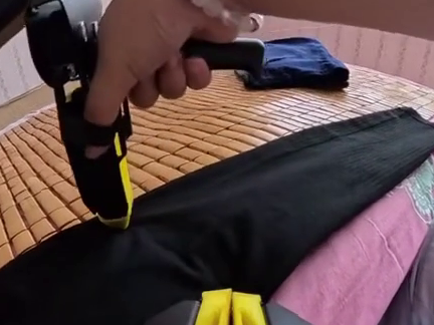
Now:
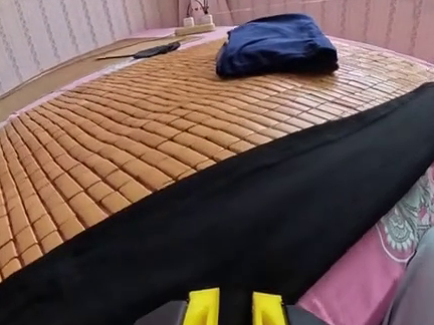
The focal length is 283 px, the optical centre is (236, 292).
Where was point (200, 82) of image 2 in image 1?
[229, 91]
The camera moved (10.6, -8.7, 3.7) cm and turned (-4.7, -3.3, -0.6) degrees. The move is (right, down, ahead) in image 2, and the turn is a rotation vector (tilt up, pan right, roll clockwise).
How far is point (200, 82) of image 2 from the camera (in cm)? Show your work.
Same point in image 1: (229, 91)
Lens distortion: too large to triangulate
Depth ≈ 53.9 cm
